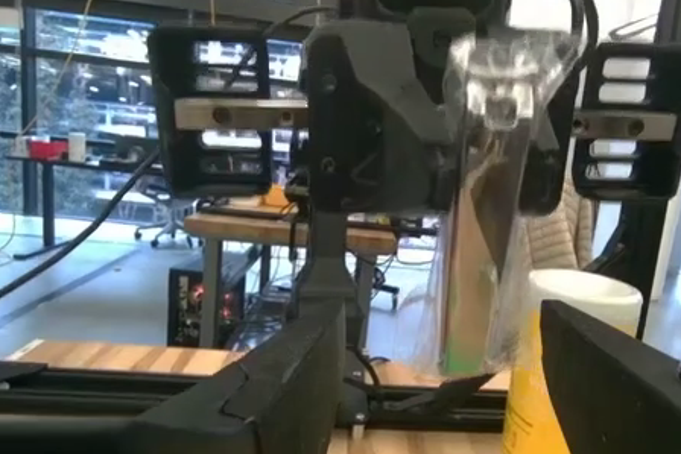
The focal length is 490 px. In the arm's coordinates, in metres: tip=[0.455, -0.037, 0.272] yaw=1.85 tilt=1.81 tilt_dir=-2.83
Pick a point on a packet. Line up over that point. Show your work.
Packet: at (491, 186)
Going straight down, the gripper lands at: (451, 321)
Error right in the picture: about 0.004 m
Error up in the picture: about -0.003 m
Picture right, in the arm's axes = (cos(yaw), sin(yaw)) = (cos(1.85), sin(1.85)) = (-0.276, 0.961)
Picture up, in the arm's axes = (-sin(yaw), cos(yaw)) = (-0.961, -0.276)
Move = error right * picture right + error up * picture up = 0.004 * (-0.276, 0.961) + (-0.003) * (-0.961, -0.276) = (0.002, 0.005) m
Goal = tip + move = (0.455, -0.037) + (0.002, 0.005) = (0.457, -0.032) m
Length of the move = sqrt(0.002^2 + 0.005^2) = 0.005 m
Lined up to begin with (within 0.02 m)? 0.005 < 0.02, so yes
